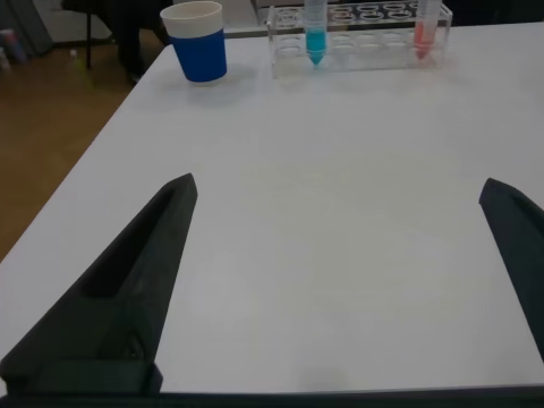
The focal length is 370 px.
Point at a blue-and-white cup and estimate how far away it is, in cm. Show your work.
Position in the image: (193, 20)
Opposite edges: (172, 44), (223, 39)
Size in the image = √((223 − 172)² + (44 − 39)²) = 51 px
Physical size ≈ 6.4 cm
Distance = focal length × physical size ÷ size in the image = 370 × 6.4 ÷ 51 = 46.4 cm
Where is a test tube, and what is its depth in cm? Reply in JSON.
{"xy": [424, 35], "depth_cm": 48.7}
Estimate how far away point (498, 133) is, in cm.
38.8
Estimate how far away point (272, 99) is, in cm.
46.5
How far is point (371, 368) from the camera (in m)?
0.21
